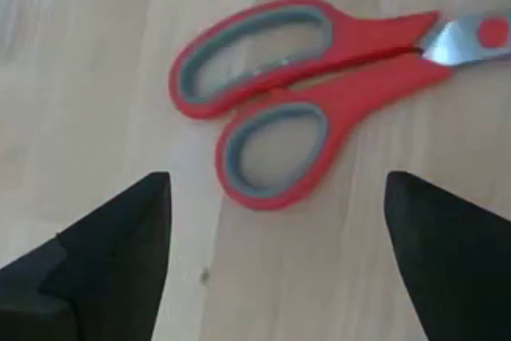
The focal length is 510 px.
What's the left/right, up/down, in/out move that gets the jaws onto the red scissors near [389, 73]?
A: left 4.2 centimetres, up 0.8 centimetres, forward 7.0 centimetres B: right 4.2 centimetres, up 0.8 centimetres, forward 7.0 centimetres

B: right 4.2 centimetres, up 0.8 centimetres, forward 7.0 centimetres

